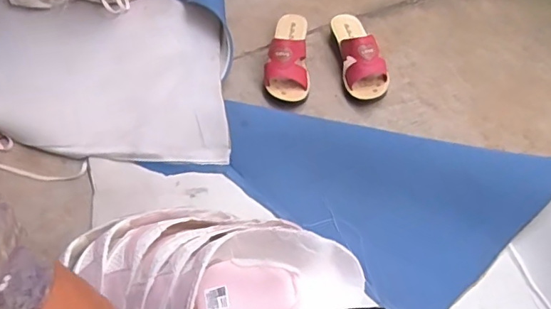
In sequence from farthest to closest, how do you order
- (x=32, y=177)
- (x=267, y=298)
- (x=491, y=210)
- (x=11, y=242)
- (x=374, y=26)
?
(x=374, y=26) → (x=32, y=177) → (x=491, y=210) → (x=267, y=298) → (x=11, y=242)

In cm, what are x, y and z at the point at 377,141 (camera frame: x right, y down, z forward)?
(16.6, -2.2, 84.4)

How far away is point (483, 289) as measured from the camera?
78.8 centimetres

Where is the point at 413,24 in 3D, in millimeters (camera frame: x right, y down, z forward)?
(307, -289, 1147)

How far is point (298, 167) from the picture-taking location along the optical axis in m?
0.876

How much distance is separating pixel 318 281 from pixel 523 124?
1.954 feet

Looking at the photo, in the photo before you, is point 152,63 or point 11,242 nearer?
point 11,242

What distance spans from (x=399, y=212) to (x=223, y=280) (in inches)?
13.73

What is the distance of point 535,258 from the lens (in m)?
0.811

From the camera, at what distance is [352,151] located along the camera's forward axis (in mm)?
852

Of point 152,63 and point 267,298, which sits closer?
point 267,298

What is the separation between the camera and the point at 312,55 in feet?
3.556

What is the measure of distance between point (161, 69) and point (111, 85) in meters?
0.101

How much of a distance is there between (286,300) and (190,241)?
0.136 metres

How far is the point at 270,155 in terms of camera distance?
891mm

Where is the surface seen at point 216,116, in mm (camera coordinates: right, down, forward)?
(-108, -70, 941)

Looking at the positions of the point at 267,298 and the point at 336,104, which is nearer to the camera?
the point at 267,298

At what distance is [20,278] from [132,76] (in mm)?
804

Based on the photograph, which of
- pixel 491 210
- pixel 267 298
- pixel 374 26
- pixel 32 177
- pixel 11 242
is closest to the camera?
pixel 11 242

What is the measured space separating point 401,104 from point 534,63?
32.4 cm

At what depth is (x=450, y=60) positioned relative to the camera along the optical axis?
3.541ft

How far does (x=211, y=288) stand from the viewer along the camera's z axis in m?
0.578

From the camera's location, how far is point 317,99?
101.7cm
